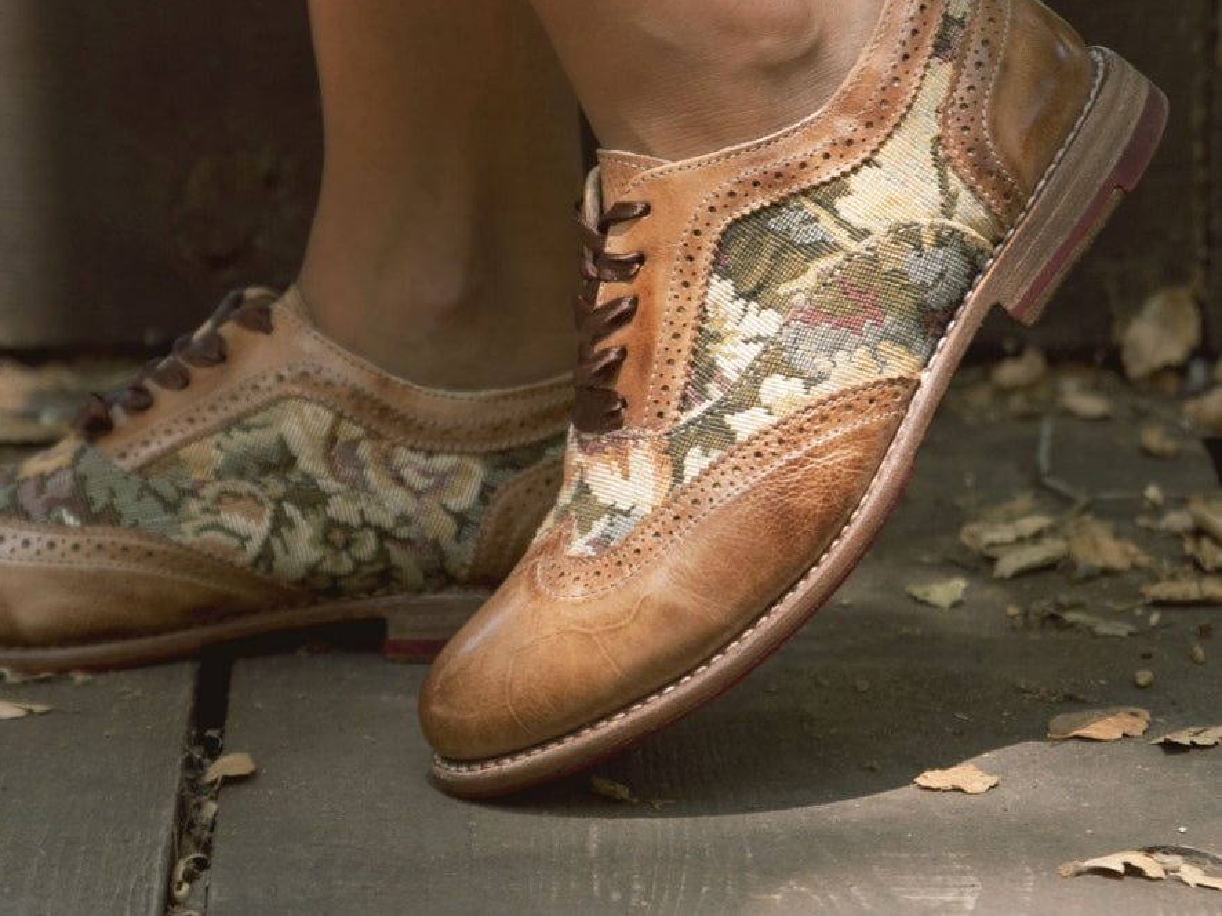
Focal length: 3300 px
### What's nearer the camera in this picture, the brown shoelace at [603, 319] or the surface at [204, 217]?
The brown shoelace at [603, 319].

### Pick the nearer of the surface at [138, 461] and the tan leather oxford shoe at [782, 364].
The tan leather oxford shoe at [782, 364].

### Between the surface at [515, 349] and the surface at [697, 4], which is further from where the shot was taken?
The surface at [515, 349].

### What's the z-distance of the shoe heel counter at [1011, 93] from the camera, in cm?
Approx. 87.1 cm.

